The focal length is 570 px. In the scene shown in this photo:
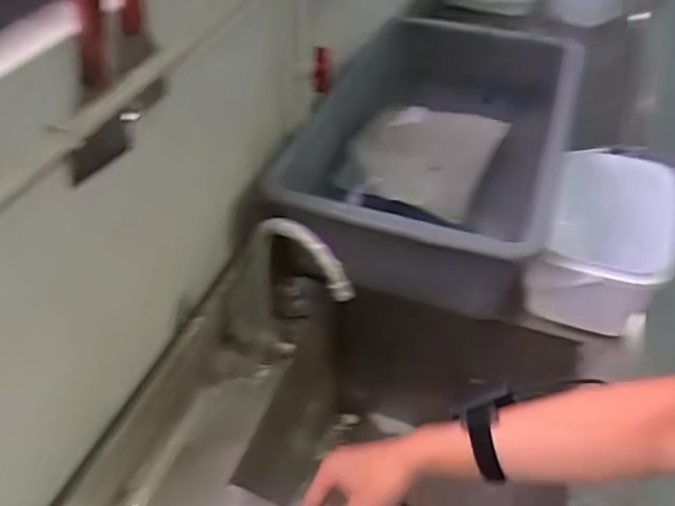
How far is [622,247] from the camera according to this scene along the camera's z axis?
1.21m

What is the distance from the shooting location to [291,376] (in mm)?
1283

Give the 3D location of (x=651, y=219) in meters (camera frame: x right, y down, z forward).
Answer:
(0.631, -0.067, 1.181)

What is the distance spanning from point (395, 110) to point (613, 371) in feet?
2.48

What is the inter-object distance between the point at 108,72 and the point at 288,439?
1.03 metres

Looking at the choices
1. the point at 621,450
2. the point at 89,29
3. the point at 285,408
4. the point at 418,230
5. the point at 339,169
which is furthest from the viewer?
the point at 285,408

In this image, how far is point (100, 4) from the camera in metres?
0.51

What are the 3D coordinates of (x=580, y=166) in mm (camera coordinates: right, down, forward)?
(438, -157, 1056)

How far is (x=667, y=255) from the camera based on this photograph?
1.23m

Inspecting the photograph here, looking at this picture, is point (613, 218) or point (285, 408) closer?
point (613, 218)

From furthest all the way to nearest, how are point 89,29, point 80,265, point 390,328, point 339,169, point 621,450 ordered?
1. point 390,328
2. point 339,169
3. point 80,265
4. point 89,29
5. point 621,450

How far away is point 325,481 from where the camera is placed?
600 mm

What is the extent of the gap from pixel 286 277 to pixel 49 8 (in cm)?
55.1

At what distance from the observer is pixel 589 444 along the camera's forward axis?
0.47m

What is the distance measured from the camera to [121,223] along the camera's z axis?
727mm

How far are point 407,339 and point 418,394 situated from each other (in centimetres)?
21.6

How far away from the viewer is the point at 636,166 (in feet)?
3.58

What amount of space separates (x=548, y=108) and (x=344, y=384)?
0.79 meters

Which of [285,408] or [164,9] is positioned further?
[285,408]

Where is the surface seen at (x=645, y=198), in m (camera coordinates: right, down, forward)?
(0.601, -0.106, 1.147)

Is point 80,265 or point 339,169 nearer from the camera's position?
point 80,265

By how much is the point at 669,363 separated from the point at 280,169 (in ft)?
3.31

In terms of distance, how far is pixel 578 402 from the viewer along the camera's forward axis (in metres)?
0.50
